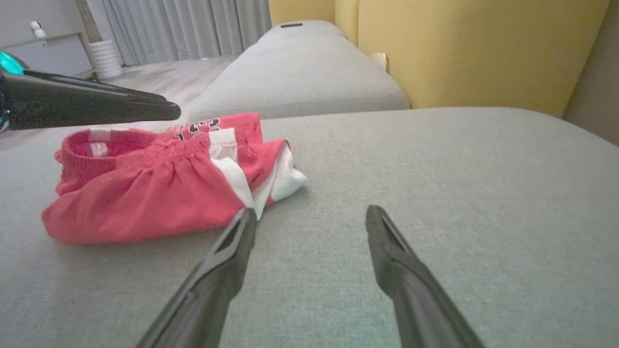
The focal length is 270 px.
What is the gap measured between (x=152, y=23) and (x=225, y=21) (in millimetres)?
920

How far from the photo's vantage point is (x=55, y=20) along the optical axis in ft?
8.609

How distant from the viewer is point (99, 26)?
123.52 inches

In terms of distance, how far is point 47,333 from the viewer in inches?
6.22

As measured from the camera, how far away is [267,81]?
72.3cm

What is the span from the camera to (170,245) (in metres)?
0.208

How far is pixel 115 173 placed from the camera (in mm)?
205

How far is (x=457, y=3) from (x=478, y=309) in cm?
56.7

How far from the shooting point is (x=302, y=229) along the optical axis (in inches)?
8.39

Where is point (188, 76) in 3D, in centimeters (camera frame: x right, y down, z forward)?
(-118.4, -95.0, 269.6)

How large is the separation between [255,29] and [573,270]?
12.951 feet

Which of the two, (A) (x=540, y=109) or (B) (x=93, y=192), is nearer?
(B) (x=93, y=192)

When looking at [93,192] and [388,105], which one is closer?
[93,192]

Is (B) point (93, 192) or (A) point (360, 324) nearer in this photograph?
(A) point (360, 324)

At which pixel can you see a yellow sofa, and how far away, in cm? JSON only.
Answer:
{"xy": [477, 40], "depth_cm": 52.4}

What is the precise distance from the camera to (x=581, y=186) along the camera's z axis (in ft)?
0.797

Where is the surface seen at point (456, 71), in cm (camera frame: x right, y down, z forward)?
(30.0, -20.8, 56.6)

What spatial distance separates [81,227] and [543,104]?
0.788 metres
